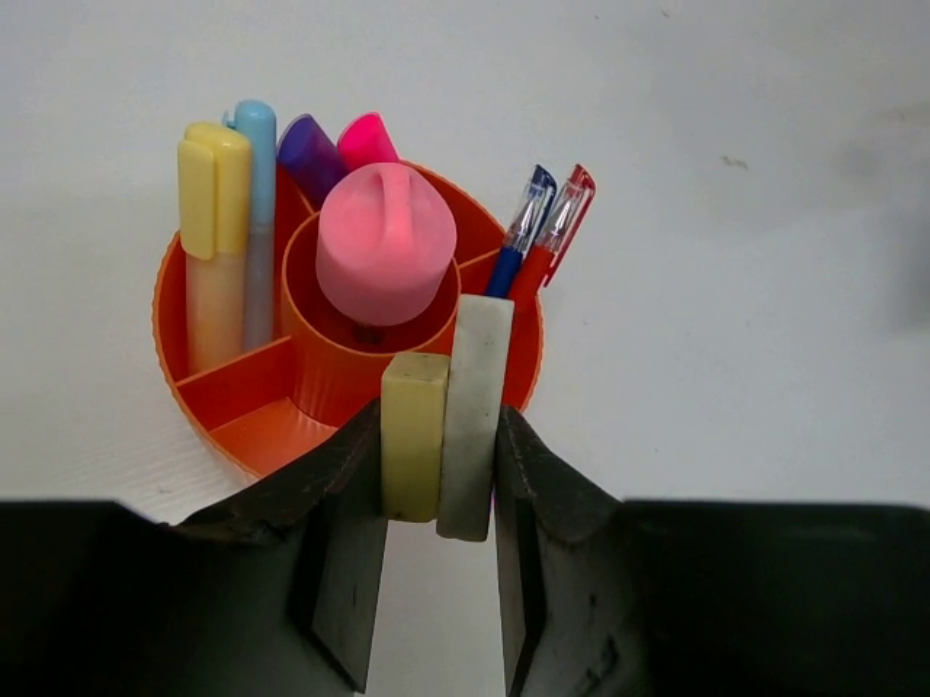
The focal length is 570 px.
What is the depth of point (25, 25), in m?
0.326
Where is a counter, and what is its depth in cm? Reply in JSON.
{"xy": [728, 291], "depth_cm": 41.3}
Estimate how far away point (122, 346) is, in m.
0.278
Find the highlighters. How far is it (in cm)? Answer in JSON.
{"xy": [384, 240], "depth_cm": 16.1}
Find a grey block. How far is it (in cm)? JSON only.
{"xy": [477, 414], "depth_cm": 12.7}
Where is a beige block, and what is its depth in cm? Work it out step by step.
Location: (414, 436)
Endpoints: (403, 518), (417, 353)
Apparent size = sqrt((417 - 403)^2 + (518 - 353)^2) = 166 px
Actual size ≈ 3.8 cm
Distance = focal length * actual size / apparent size = 570 * 3.8 / 166 = 13.0 cm
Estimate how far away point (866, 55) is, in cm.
60.5
